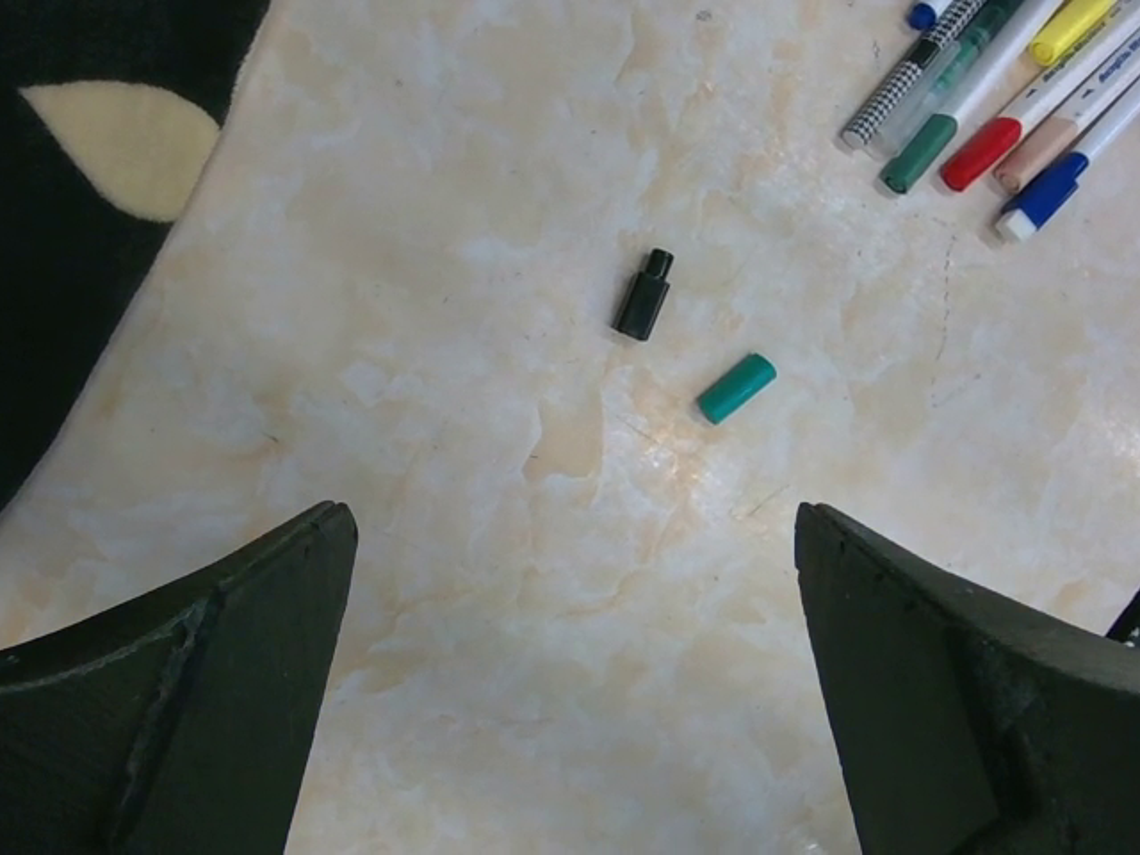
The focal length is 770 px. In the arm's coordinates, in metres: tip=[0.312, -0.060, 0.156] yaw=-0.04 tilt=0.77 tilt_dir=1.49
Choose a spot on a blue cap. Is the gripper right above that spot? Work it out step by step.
Blue cap: pixel (1039, 200)
Where the gripper would land: (558, 439)
Offset right in the image ≈ 0.185 m
Offset up in the image ≈ 0.091 m
Image right, in the arm's axes = (cos(yaw), sin(yaw)) = (cos(-0.04), sin(-0.04)) = (0.999, -0.040)
Image up, in the arm's axes = (-sin(yaw), cos(yaw)) = (0.040, 0.999)
Move = offset right · image right + offset up · image up = 0.185 · (0.999, -0.040) + 0.091 · (0.040, 0.999) = (0.188, 0.084) m
Target = tip + move = (0.312, -0.060) + (0.188, 0.084) = (0.500, 0.024) m
Distance to move = √(0.188² + 0.084²) = 0.206 m
Lined up (within 0.02 m)? 0.206 ≥ 0.02, so no
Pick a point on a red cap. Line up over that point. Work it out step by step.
Red cap: pixel (996, 138)
Where the gripper would land: (558, 439)
Offset right in the image ≈ 0.168 m
Offset up in the image ≈ 0.115 m
Image right, in the arm's axes = (cos(yaw), sin(yaw)) = (cos(-0.04), sin(-0.04)) = (0.999, -0.040)
Image up, in the arm's axes = (-sin(yaw), cos(yaw)) = (0.040, 0.999)
Move = offset right · image right + offset up · image up = 0.168 · (0.999, -0.040) + 0.115 · (0.040, 0.999) = (0.172, 0.108) m
Target = tip + move = (0.312, -0.060) + (0.172, 0.108) = (0.484, 0.048) m
Distance to move = √(0.172² + 0.108²) = 0.203 m
Lined up before moving (within 0.02 m)? 0.203 ≥ 0.02, so no
